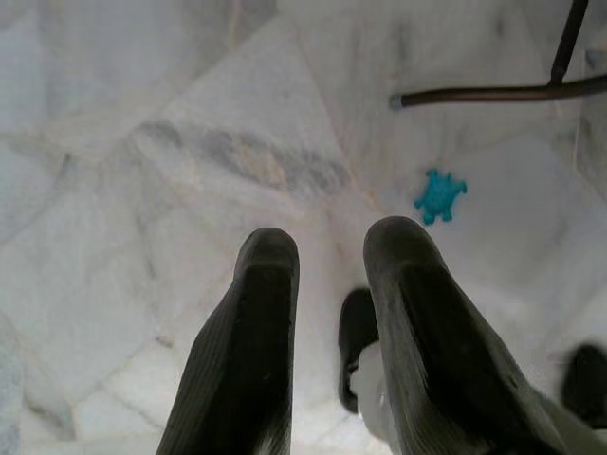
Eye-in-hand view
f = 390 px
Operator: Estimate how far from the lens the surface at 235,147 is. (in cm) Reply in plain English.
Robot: About 68 centimeters from the camera.
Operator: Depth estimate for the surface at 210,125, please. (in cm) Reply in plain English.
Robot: 69 centimeters.
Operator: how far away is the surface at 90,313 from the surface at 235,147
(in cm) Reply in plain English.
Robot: About 39 centimeters.
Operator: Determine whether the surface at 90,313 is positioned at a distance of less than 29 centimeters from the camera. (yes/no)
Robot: No.
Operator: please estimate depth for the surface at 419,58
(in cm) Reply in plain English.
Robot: About 67 centimeters.
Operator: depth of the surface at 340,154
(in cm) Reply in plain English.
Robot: Looks like 66 centimeters.
